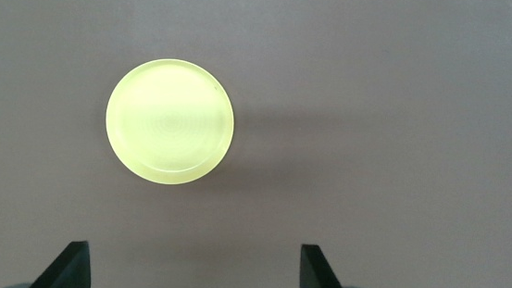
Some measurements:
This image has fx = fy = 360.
Prompt: What is the full left/right, up/down, forward/back move of the jaws toward the yellow plate located at (168, 110)?
a: 6 centimetres to the left; 3 centimetres down; 37 centimetres forward
b: 6 centimetres to the left; 3 centimetres up; 37 centimetres forward
c: 6 centimetres to the right; 3 centimetres down; 37 centimetres forward
d: 6 centimetres to the right; 3 centimetres up; 37 centimetres forward
Response: b

